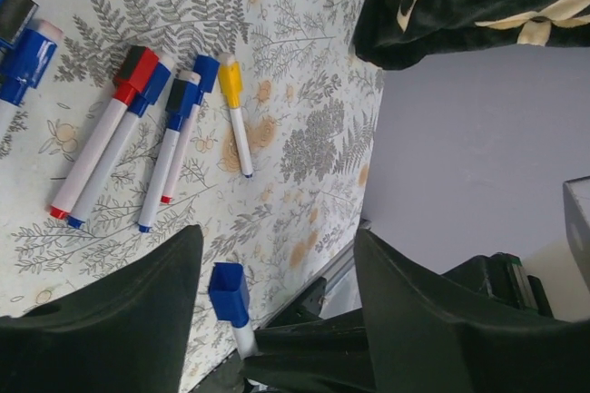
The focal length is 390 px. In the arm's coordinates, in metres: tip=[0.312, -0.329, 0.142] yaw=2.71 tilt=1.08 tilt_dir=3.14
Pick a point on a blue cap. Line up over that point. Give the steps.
Blue cap: pixel (228, 288)
Spot straight below the gripper: (67, 158)
Error right in the image ≈ -0.020 m (as if seen from straight overhead; perspective puts the point's pixel right of the landing spot)
Error up in the image ≈ -0.017 m
Image right, in the arm's axes = (cos(yaw), sin(yaw)) = (cos(2.71), sin(2.71)) = (-0.908, 0.418)
Image up, in the arm's axes = (-sin(yaw), cos(yaw)) = (-0.418, -0.908)
Move = error right · image right + error up · image up = -0.020 · (-0.908, 0.418) + (-0.017) · (-0.418, -0.908) = (0.025, 0.007) m
Goal = tip + move = (0.312, -0.329) + (0.025, 0.007) = (0.337, -0.322) m
Length of the move = √(0.025² + 0.007²) = 0.026 m
Already lined up (within 0.02 m)? 0.026 ≥ 0.02, so no
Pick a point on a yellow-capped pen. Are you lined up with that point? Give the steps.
Yellow-capped pen: pixel (231, 83)
Spot straight below the gripper: (67, 158)
Error right in the image ≈ 0.124 m
Error up in the image ≈ 0.015 m
Image right, in the arm's axes = (cos(yaw), sin(yaw)) = (cos(2.71), sin(2.71)) = (-0.908, 0.418)
Image up, in the arm's axes = (-sin(yaw), cos(yaw)) = (-0.418, -0.908)
Move = error right · image right + error up · image up = 0.124 · (-0.908, 0.418) + 0.015 · (-0.418, -0.908) = (-0.119, 0.038) m
Goal = tip + move = (0.312, -0.329) + (-0.119, 0.038) = (0.193, -0.291) m
Length of the move = √((-0.119)² + 0.038²) = 0.125 m
Lined up (within 0.02 m)? 0.125 ≥ 0.02, so no
